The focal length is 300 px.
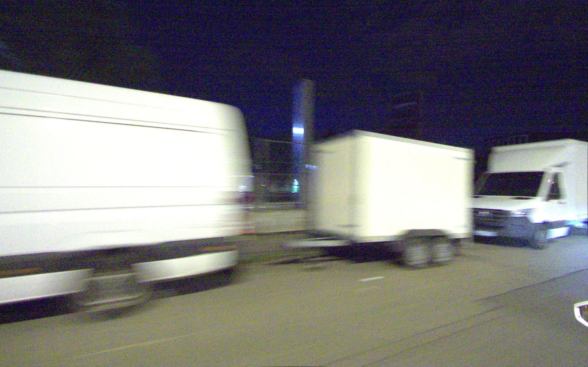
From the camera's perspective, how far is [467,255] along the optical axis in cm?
719

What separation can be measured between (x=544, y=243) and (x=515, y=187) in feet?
6.07

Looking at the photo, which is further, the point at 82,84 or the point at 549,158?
the point at 549,158

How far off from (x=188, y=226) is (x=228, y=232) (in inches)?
24.4

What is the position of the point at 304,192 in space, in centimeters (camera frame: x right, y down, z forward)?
(34, 25, 1170)

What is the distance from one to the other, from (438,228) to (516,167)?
4.50 m

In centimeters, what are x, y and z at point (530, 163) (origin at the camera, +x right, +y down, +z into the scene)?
(686, -64, 882)

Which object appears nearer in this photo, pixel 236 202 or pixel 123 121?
pixel 123 121

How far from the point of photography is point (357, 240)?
529 cm

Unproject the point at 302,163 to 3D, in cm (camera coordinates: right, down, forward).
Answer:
(24, -81, 1154)

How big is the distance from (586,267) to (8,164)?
372 inches

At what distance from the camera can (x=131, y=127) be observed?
3.53 m

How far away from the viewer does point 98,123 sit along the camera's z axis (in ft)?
11.0

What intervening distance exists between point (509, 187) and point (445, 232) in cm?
562

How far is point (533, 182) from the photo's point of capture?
8140mm

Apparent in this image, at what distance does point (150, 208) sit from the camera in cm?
352

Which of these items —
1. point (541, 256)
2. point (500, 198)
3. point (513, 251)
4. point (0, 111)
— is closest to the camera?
point (0, 111)

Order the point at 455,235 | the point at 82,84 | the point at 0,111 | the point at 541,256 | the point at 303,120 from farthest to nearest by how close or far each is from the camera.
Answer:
the point at 303,120
the point at 541,256
the point at 455,235
the point at 82,84
the point at 0,111

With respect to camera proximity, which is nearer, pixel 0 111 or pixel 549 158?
pixel 0 111

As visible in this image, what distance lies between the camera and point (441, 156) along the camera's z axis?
20.9ft

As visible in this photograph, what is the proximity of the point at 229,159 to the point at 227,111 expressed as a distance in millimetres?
623

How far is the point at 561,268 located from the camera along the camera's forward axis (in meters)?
6.04

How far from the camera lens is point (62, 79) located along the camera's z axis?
10.9ft
